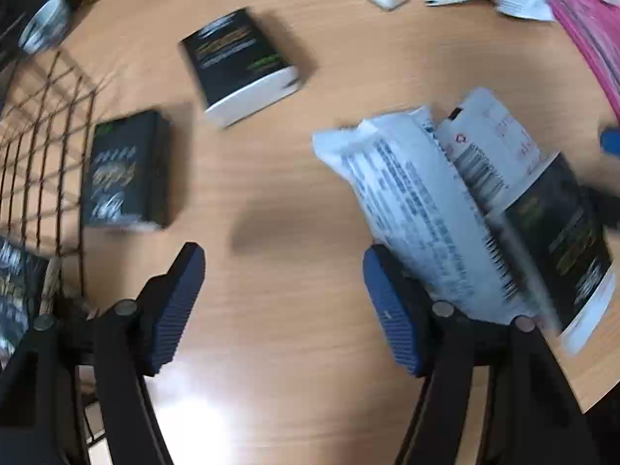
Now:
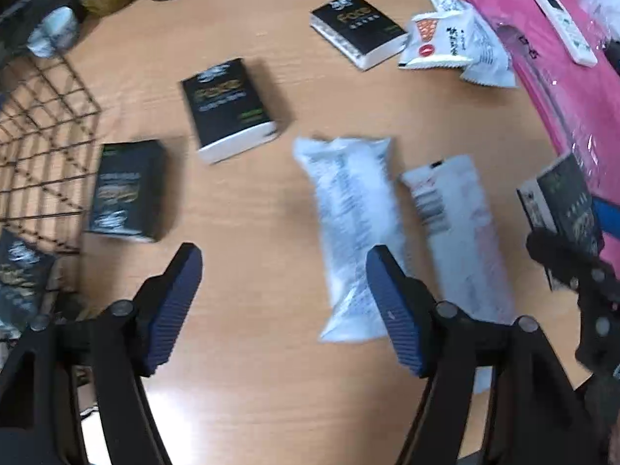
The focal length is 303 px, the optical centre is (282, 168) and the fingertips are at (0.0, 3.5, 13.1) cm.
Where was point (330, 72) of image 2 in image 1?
[351, 14]
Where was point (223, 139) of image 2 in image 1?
[234, 94]
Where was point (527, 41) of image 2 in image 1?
out of view
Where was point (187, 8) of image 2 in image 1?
out of view
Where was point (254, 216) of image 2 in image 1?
[278, 188]
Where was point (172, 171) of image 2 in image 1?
[177, 144]
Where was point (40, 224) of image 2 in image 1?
[40, 225]
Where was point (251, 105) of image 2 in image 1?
[263, 52]
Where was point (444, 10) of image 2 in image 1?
out of view
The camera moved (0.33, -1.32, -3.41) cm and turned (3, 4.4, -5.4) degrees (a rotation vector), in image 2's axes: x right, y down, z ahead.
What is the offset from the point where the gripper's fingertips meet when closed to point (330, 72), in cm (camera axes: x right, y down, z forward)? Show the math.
Match in image 1: (351, 14)
Lens distortion: too large to triangulate
Depth by eye ≈ 21.0 cm
Right of the camera ≈ 3.5 cm
Down from the camera ≈ -7.0 cm
Offset = (right, down, depth) - fingertips = (3.5, -7.0, 21.0) - (0.0, 3.5, 13.1) = (3.5, -10.5, 7.9) cm
Between the fingers? no
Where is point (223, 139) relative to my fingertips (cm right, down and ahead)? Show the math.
Match in image 1: (234, 94)
Lens distortion: small
With the camera's turn undone = (234, 94) rotated by (-3, -4.4, 5.4) degrees = (217, 104)
Disparity in y = 104 - 139 = -35 px
Pixels from centre = 104 - 168 = -64 px
Depth = (focal length * move down - pixels from centre * move ahead) / disparity = (303 * (-1.32) - (-64) * (-3.41)) / (-35) = (-399.96 - 218.24) / (-35) = -618.2 / (-35) = 17.7 cm
Right of the camera = (x - centre x) * depth / focal length = (223 - 282) * 17.7 / 303 = -3.4 cm
Down from the camera = (y - centre y) * depth / focal length = (139 - 168) * 17.7 / 303 = -1.7 cm
Offset = (right, down, depth) - fingertips = (-3.4, -1.7, 17.7) - (0.0, 3.5, 13.1) = (-3.4, -5.2, 4.6) cm
Between the fingers? no
